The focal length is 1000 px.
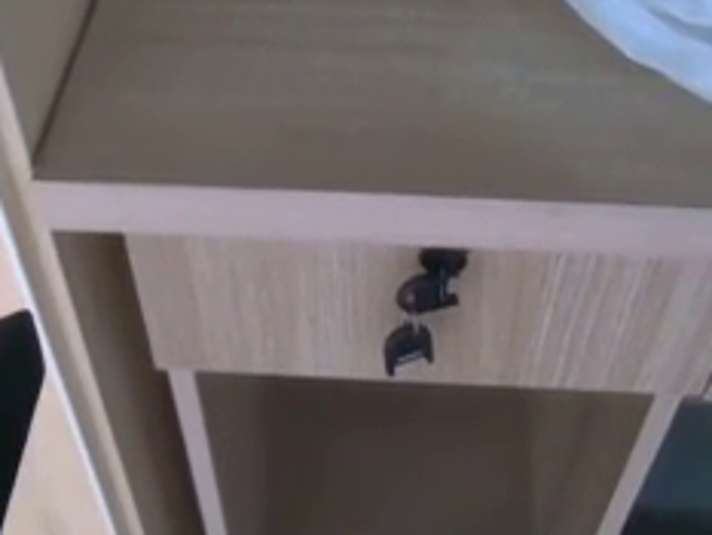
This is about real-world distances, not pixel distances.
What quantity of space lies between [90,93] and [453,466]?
678mm

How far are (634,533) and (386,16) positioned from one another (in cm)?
80.5

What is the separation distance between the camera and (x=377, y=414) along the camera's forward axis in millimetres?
1076

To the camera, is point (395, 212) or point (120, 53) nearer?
point (395, 212)

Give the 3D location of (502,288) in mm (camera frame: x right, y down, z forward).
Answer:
(69, 11, 476)

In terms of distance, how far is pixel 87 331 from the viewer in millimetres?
504

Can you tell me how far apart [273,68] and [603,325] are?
20.1cm

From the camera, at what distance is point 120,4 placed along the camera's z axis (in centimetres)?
51.4

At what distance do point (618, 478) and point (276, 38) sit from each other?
362mm

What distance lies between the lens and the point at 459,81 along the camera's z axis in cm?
47.7

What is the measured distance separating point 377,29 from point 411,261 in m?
0.122

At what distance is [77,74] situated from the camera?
47.3 centimetres

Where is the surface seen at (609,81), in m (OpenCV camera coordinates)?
(0.117, -0.085, 0.480)

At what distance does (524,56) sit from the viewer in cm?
49.2

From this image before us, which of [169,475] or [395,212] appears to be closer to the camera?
[395,212]

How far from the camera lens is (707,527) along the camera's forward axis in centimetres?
112.9

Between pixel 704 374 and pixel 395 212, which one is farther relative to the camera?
pixel 704 374

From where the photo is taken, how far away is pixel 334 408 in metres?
1.077

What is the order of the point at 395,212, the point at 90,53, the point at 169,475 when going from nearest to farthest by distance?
the point at 395,212 < the point at 90,53 < the point at 169,475

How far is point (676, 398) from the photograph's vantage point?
0.568 metres

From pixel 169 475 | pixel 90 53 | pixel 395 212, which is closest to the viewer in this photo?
pixel 395 212

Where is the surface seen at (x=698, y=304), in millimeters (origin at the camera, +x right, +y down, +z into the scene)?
(163, 18, 482)

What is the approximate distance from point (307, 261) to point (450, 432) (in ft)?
2.090
